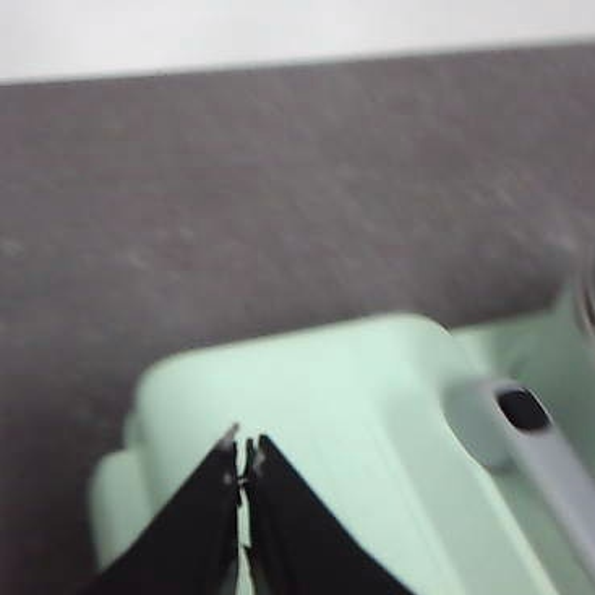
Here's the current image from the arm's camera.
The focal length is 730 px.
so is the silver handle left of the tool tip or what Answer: No.
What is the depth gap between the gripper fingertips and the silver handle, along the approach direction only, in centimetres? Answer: About 15.4cm.
